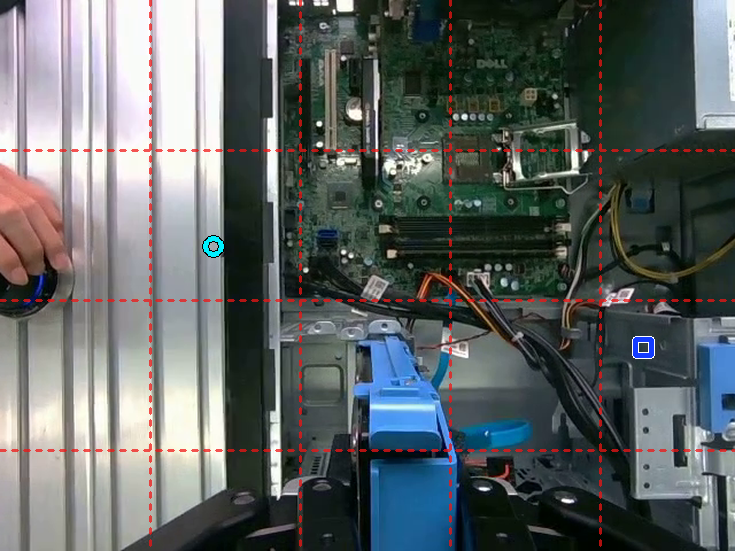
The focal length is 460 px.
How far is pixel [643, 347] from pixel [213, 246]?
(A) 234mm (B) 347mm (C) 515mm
B
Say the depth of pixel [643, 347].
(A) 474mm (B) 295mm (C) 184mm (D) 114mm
B
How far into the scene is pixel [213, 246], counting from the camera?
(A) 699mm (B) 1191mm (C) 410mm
C
